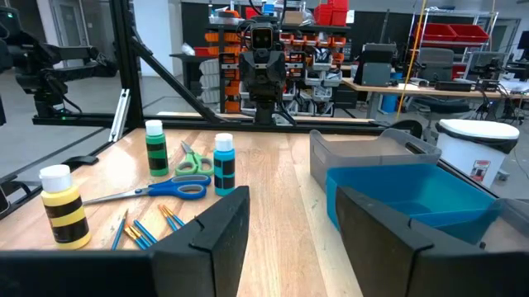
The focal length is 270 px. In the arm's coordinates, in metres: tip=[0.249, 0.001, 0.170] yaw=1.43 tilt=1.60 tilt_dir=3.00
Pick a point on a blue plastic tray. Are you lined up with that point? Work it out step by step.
Blue plastic tray: at (423, 192)
Going straight down, the gripper lands: below the picture
Gap right in the picture ≈ 0.250 m
Gap up in the picture ≈ 0.286 m
Picture right, in the arm's axes = (cos(yaw), sin(yaw)) = (cos(1.43), sin(1.43)) = (0.140, 0.990)
Picture up, in the arm's axes = (-sin(yaw), cos(yaw)) = (-0.990, 0.140)
Move = gap right × picture right + gap up × picture up = 0.250 × (0.140, 0.990) + 0.286 × (-0.990, 0.140) = (-0.248, 0.288) m
New position = tip + move = (0.249, 0.001) + (-0.248, 0.288) = (0.001, 0.289) m
Distance to move = √((-0.248)² + 0.288²) = 0.380 m
Lined up (within 0.02 m)? 0.380 ≥ 0.02, so no
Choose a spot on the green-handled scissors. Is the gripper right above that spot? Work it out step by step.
Green-handled scissors: at (192, 166)
Going straight down, the gripper lands: below the picture
Gap right in the picture ≈ -0.149 m
Gap up in the picture ≈ 0.392 m
Picture right, in the arm's axes = (cos(yaw), sin(yaw)) = (cos(1.43), sin(1.43)) = (0.140, 0.990)
Picture up, in the arm's axes = (-sin(yaw), cos(yaw)) = (-0.990, 0.140)
Move = gap right × picture right + gap up × picture up = -0.149 × (0.140, 0.990) + 0.392 × (-0.990, 0.140) = (-0.409, -0.093) m
New position = tip + move = (0.249, 0.001) + (-0.409, -0.093) = (-0.160, -0.092) m
Distance to move = √((-0.409)² + (-0.093)²) = 0.419 m
Lined up (within 0.02 m)? 0.419 ≥ 0.02, so no
